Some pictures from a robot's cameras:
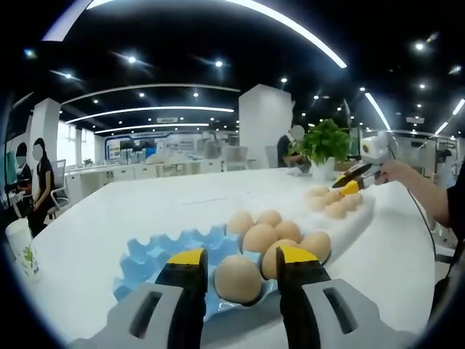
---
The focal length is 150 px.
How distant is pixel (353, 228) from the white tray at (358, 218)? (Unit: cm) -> 2.8 centimeters
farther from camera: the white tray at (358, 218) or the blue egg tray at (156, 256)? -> the white tray
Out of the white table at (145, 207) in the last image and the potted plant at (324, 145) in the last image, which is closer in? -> the white table
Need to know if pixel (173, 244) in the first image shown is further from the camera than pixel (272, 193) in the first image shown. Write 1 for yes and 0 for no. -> 0
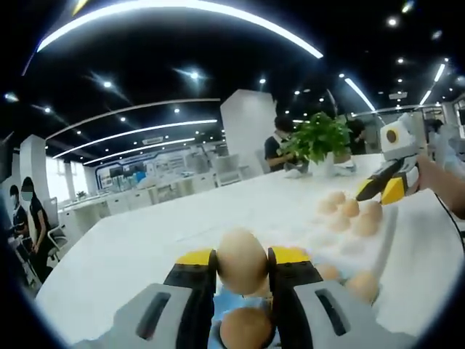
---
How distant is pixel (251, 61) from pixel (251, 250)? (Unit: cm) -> 350.0 centimeters
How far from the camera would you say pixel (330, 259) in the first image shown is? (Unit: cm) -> 16.8 centimeters
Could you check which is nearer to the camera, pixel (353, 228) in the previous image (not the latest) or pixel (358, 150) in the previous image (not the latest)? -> pixel (353, 228) in the previous image (not the latest)
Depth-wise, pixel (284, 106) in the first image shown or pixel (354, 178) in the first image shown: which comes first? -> pixel (354, 178) in the first image shown
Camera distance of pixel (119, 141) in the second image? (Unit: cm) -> 430.0 centimeters
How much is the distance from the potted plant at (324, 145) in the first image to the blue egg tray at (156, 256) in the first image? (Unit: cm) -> 80.7 centimeters
